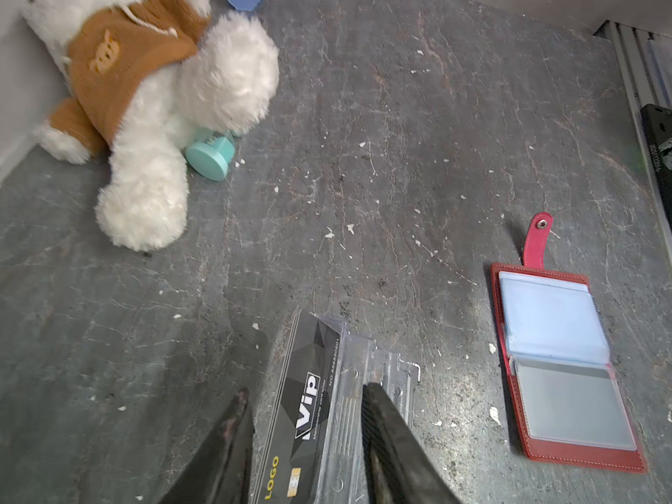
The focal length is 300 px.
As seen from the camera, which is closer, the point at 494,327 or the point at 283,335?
the point at 283,335

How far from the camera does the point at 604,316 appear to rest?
330mm

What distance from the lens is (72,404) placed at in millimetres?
216

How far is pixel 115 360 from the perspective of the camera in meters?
0.232

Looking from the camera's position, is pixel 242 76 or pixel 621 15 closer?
pixel 242 76

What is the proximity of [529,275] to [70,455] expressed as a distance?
0.419 m

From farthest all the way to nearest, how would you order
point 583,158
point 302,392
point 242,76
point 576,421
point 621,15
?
point 621,15 > point 583,158 > point 576,421 > point 242,76 > point 302,392

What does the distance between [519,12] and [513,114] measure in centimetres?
30.3

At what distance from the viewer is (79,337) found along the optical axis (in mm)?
232

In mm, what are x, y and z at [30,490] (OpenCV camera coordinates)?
(-211, 154, 194)

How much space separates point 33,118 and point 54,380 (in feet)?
0.927

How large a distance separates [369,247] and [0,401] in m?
0.325

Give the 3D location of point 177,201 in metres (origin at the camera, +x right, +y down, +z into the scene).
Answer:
(-0.135, -0.041, 0.240)

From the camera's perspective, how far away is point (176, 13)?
257 mm

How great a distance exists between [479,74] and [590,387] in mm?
397

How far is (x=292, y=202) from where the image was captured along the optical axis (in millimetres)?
317

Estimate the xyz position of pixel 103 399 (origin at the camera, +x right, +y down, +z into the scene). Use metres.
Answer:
(-0.182, 0.107, 0.221)

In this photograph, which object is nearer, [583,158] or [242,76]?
[242,76]

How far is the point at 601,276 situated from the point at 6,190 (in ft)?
2.043

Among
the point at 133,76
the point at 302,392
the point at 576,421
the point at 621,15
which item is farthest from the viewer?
the point at 621,15

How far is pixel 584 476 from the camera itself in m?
0.267

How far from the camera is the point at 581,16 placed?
0.575 metres

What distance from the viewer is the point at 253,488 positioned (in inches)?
5.19
